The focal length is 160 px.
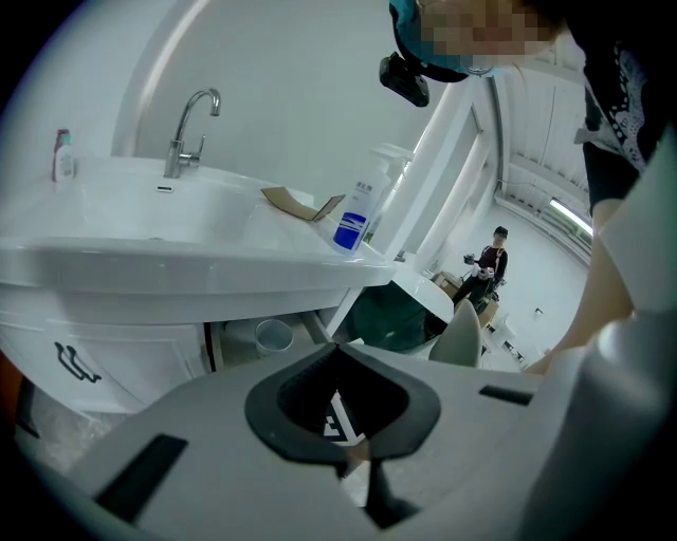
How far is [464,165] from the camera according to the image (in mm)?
1583

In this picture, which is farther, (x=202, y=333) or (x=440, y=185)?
(x=440, y=185)

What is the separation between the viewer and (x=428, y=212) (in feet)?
5.79

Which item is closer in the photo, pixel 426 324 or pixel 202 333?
pixel 202 333

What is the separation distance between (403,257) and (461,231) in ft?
4.52

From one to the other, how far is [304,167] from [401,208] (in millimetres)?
856

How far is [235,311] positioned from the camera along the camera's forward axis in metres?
0.22

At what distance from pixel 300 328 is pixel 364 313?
534mm

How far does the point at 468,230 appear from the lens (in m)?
2.27

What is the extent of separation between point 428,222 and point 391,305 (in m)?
1.73

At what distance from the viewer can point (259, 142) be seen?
0.53 meters

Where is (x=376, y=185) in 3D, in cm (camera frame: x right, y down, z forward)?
(7.8, -16.0, 28.0)

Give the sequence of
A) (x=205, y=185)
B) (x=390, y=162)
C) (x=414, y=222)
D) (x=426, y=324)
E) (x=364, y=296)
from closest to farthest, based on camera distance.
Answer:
(x=390, y=162) → (x=205, y=185) → (x=426, y=324) → (x=364, y=296) → (x=414, y=222)

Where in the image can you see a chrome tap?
[174,160]

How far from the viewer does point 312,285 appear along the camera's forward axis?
22.8 centimetres

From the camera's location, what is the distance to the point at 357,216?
0.31 meters

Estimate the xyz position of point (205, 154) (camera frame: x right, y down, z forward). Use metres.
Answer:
(-0.513, -0.449, 0.436)

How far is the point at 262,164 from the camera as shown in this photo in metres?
0.59
